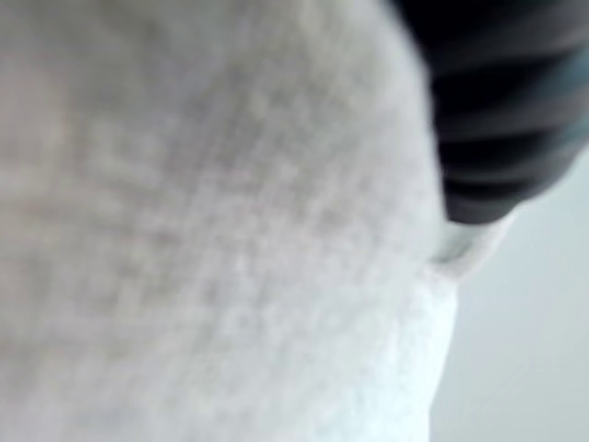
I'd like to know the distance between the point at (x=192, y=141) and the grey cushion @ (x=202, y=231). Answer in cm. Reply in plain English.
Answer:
The point at (x=192, y=141) and the grey cushion @ (x=202, y=231) are 1.7 cm apart.
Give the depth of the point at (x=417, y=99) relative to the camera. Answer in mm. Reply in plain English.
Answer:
The point at (x=417, y=99) lies at roughly 62 mm from the camera.
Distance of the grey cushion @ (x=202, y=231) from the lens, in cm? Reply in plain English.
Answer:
From the lens, the grey cushion @ (x=202, y=231) is about 5.0 cm away.
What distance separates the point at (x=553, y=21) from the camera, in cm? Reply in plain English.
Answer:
From where the picture was taken, the point at (x=553, y=21) is about 4.2 cm away.
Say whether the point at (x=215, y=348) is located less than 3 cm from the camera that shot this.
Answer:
no
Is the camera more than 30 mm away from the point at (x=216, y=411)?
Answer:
yes
